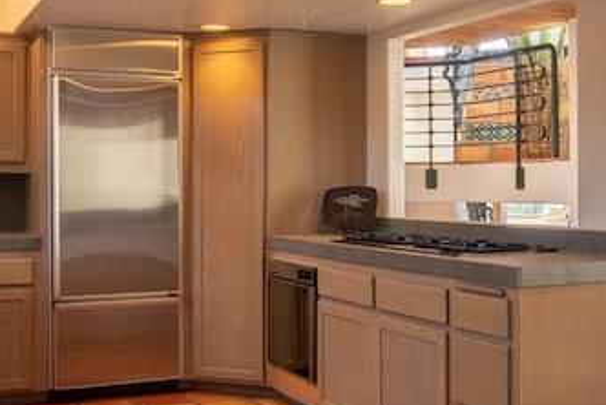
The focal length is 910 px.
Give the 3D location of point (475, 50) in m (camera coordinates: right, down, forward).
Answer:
(1.27, -1.12, 6.62)

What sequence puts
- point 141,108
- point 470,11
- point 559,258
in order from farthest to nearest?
point 141,108, point 470,11, point 559,258

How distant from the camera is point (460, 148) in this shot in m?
6.33

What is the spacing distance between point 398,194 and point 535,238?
133 cm

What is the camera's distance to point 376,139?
5135 mm

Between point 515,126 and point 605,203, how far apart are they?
251 cm

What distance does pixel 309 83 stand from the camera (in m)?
5.15

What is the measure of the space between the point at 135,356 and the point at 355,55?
6.94ft

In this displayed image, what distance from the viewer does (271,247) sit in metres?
5.02

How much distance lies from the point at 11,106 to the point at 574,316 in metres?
3.43

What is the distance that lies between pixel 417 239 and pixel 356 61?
1518mm

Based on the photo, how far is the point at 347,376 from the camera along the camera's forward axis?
4.12 m

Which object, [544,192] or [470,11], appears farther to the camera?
[544,192]

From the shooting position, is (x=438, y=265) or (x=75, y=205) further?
(x=75, y=205)

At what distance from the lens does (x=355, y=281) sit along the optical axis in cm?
402

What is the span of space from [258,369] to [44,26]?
2.20 m

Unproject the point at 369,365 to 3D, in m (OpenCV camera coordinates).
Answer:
(0.29, 0.70, 3.92)

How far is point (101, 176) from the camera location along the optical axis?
4.98 meters

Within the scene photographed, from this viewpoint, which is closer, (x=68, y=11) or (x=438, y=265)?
(x=438, y=265)

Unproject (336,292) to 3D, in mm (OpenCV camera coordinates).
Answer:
(156, 415, 4190)

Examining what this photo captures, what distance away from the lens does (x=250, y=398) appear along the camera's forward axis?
5038mm

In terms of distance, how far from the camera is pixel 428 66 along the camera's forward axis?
656 centimetres

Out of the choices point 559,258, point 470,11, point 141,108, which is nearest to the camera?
point 559,258
